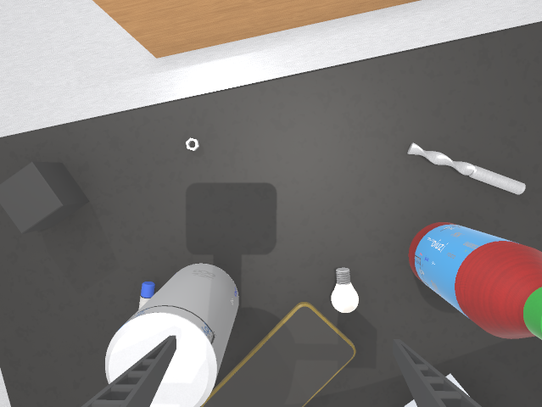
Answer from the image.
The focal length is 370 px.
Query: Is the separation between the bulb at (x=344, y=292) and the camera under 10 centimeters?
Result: no
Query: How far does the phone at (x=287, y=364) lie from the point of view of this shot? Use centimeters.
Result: About 32.8 centimeters from the camera.
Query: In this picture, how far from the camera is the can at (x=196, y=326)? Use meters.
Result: 0.212 meters, roughly.
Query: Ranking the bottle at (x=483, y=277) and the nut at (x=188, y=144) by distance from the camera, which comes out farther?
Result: The nut is further.
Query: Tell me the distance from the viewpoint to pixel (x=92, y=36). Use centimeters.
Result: Its depth is about 112.5 centimeters.
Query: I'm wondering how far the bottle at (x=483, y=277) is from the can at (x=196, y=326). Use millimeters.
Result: I'd say 170 millimeters.
